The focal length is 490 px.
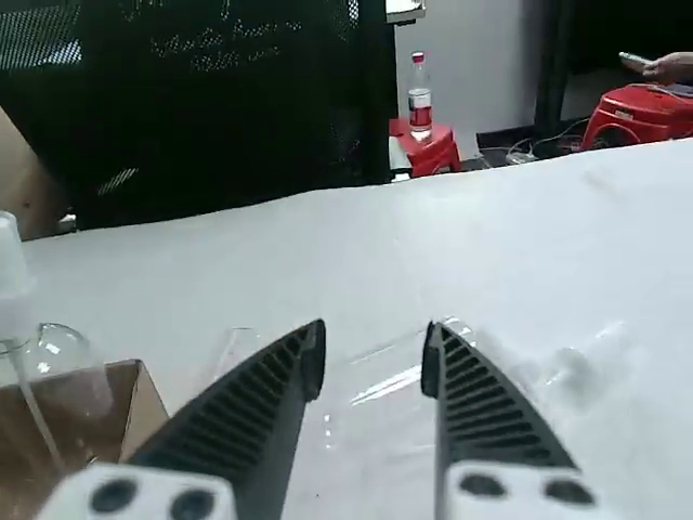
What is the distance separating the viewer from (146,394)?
23.0 cm

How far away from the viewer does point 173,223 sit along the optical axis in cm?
44.3

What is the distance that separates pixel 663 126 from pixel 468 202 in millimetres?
1089

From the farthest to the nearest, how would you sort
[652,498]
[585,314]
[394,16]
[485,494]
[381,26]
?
1. [394,16]
2. [381,26]
3. [585,314]
4. [652,498]
5. [485,494]

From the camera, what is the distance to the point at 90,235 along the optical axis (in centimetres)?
44.3

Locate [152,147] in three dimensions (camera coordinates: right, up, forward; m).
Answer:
(-0.232, 0.128, 0.557)

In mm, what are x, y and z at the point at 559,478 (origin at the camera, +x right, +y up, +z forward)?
(32, -34, 76)

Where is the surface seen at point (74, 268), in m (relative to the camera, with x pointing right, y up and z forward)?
(-0.231, -0.006, 0.402)

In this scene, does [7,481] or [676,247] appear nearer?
[7,481]

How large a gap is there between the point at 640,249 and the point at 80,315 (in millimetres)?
398

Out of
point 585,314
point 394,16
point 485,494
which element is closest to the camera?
point 485,494

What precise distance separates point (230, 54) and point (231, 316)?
304mm

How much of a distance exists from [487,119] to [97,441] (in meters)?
1.874

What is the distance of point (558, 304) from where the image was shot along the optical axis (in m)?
0.308

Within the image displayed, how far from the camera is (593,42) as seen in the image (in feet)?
5.311

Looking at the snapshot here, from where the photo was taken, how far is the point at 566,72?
1.661 m

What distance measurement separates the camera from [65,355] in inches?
7.71

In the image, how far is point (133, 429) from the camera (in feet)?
0.680

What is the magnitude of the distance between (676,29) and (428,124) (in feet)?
3.407

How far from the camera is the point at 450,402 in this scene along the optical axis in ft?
0.331

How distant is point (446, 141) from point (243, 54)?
86.6 centimetres

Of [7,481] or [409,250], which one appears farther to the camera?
[409,250]

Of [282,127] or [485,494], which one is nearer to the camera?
[485,494]
